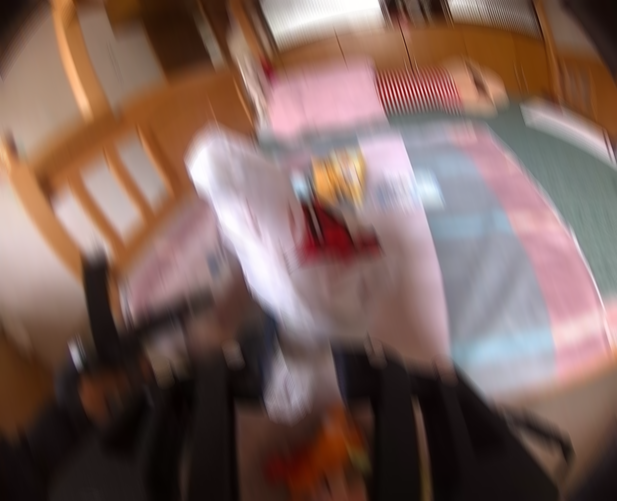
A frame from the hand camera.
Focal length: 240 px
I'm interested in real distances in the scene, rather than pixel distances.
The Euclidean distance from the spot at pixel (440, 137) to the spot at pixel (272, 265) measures 69.6cm.
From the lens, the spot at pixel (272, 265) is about 9.9cm away.
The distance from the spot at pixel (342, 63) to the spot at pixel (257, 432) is 161.2cm.
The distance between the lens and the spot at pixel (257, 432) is 22.9cm.
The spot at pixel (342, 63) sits 107.4cm from the camera.
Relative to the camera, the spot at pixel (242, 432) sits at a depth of 21.5cm.
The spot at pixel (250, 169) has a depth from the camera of 9.0cm.
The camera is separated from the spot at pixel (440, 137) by 55.4cm.
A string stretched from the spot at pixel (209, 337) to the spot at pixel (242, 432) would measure 16.5cm.
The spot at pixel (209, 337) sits 33.6cm from the camera.
